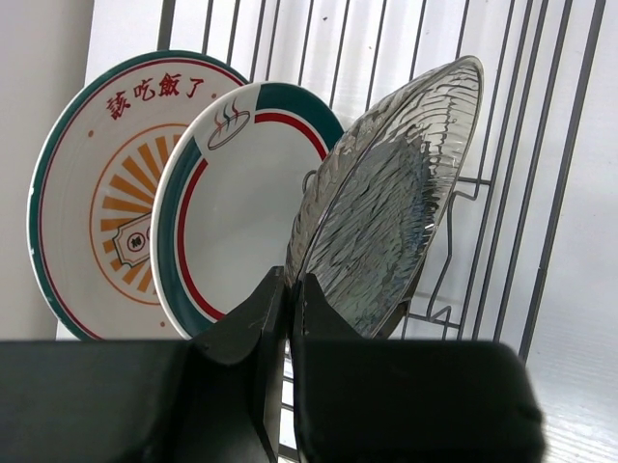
the dish rack at 484,188 side relative to gripper (left/right): Right
jaw tip to the red-and-teal rimmed plate at 228,198 distance: 3.7 inches
the pale grey textured plate at 377,197 L/R of the jaws: Right
the dish rack at 484,188 ahead of fingertips along the gripper's axis: 5.3 inches
TCP to the pale grey textured plate at 377,197 along tool axis: 1.6 inches
